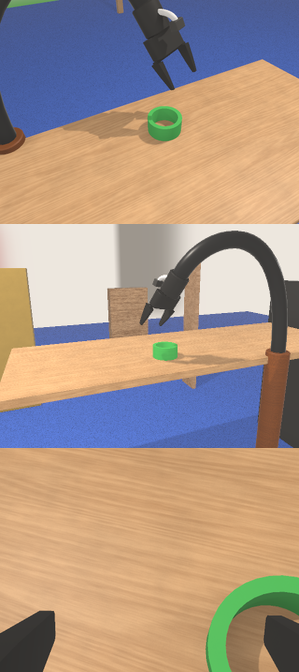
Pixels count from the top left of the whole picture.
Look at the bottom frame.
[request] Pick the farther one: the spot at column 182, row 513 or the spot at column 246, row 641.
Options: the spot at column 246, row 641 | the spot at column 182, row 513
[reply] the spot at column 182, row 513
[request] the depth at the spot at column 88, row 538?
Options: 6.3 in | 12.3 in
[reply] 12.3 in
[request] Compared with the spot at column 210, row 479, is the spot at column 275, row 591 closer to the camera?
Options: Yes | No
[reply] Yes
